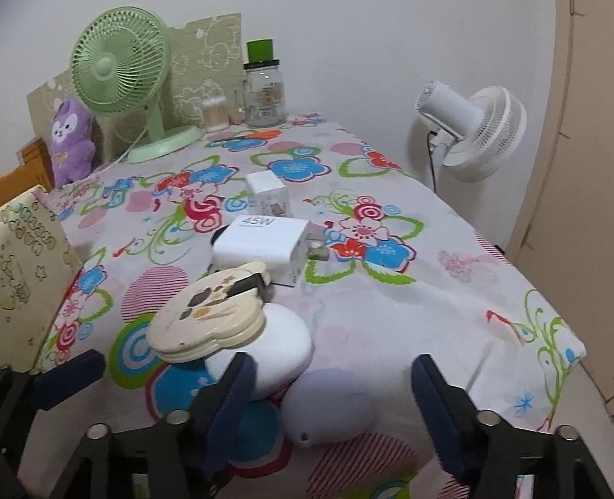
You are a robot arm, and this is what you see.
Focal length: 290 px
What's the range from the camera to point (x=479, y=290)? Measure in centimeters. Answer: Close to 16.9 centimeters.
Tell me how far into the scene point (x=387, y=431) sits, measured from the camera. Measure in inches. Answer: I'd estimate 4.2 inches.
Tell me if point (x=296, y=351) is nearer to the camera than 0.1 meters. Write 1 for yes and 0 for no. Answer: 0
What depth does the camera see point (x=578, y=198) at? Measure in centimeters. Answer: The camera is 69.2 centimeters from point (x=578, y=198).
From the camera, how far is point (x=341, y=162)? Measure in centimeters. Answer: Roughly 35.6 centimeters.
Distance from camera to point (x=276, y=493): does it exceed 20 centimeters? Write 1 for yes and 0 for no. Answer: 0
